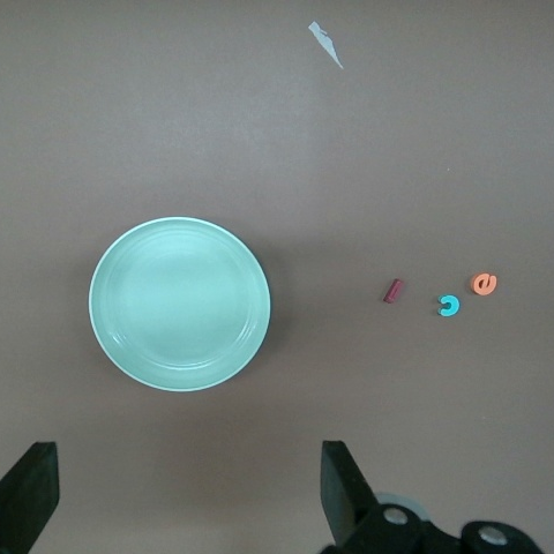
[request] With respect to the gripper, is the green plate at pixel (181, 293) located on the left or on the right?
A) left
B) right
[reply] A)
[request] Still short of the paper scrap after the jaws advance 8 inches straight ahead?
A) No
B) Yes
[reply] B)
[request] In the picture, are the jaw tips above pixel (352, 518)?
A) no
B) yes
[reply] B)
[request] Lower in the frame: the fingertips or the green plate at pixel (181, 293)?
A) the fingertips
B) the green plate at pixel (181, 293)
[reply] A)
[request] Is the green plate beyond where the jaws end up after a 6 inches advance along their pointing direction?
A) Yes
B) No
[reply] A)
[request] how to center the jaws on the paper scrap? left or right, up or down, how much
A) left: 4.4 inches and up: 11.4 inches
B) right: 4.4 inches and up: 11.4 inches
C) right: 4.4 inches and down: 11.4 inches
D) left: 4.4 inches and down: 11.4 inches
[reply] B)
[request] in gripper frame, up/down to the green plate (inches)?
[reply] up: 0.7 inches
